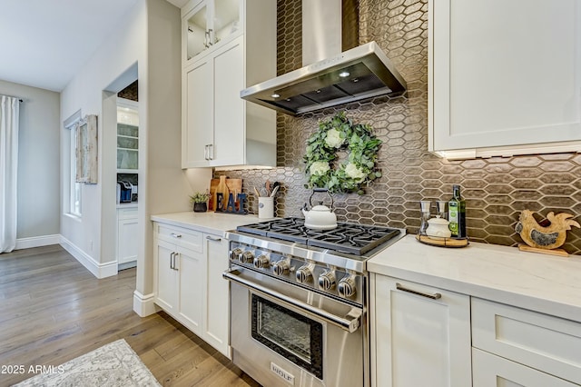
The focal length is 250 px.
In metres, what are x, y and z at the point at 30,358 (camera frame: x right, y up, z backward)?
(-1.87, -1.18, -1.78)

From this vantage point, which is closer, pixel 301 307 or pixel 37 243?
pixel 301 307

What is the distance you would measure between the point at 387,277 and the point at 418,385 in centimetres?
41

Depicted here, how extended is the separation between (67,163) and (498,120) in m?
6.33

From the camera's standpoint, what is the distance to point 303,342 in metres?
1.25

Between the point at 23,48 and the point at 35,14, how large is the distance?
3.48ft

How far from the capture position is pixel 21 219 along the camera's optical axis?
4.59 m

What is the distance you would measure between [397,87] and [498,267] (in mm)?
1111

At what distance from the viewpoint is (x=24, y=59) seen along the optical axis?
142 inches

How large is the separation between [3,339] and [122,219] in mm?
1709

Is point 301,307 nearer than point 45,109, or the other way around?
point 301,307

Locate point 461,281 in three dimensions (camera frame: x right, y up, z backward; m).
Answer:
(0.57, -0.29, -0.83)

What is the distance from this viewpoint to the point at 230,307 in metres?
1.59

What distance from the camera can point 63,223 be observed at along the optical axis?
4.82m

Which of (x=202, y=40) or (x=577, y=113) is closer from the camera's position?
(x=577, y=113)

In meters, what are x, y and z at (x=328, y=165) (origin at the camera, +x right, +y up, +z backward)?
(0.28, 0.21, -1.85)

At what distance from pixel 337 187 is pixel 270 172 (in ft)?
2.45

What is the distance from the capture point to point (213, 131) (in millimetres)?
2217

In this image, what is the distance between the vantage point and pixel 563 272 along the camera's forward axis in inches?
35.3

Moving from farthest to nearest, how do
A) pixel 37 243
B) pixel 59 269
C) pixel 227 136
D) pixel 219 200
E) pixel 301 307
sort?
pixel 37 243, pixel 59 269, pixel 219 200, pixel 227 136, pixel 301 307

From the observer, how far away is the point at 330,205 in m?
1.89

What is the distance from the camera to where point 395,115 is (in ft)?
5.28

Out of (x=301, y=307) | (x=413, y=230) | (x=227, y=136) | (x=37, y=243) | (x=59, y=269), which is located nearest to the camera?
(x=301, y=307)
